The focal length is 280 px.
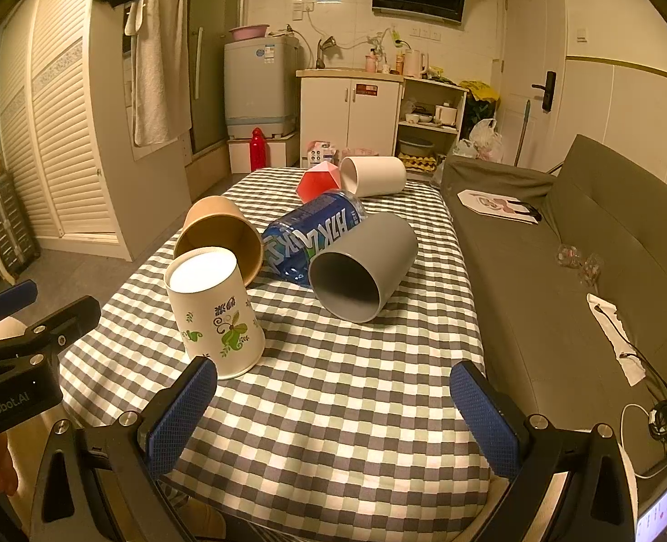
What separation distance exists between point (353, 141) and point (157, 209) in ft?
4.67

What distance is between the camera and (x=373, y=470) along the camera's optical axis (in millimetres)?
146

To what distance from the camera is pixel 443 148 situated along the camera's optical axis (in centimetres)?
199.6

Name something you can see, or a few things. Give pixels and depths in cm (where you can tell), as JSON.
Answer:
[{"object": "checked tablecloth", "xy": [344, 382], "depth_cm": 20.1}, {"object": "brown paper cup", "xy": [221, 237], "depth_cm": 31.9}, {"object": "grey cup", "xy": [363, 267]}, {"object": "pink cup", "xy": [317, 182], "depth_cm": 40.7}, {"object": "blue water bottle", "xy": [312, 240]}, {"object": "white cup", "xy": [373, 174], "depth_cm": 43.8}]

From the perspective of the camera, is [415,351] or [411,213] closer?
[415,351]

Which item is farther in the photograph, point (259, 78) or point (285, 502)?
point (259, 78)

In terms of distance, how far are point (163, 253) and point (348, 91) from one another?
1885mm

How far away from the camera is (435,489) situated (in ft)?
0.43

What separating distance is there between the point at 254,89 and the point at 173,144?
0.76 m

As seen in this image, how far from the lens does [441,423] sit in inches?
6.71

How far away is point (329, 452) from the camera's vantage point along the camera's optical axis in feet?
0.51

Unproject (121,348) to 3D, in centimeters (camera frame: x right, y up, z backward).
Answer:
(-20.2, -7.2, -20.2)

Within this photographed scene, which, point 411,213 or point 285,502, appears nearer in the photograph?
point 285,502

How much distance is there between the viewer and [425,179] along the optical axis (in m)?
2.02

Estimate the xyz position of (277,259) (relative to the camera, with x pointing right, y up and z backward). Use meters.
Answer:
(-0.057, 0.012, -0.284)

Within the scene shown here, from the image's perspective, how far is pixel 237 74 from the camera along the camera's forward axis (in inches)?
61.65

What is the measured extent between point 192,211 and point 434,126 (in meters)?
2.08

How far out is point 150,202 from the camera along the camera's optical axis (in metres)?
1.21
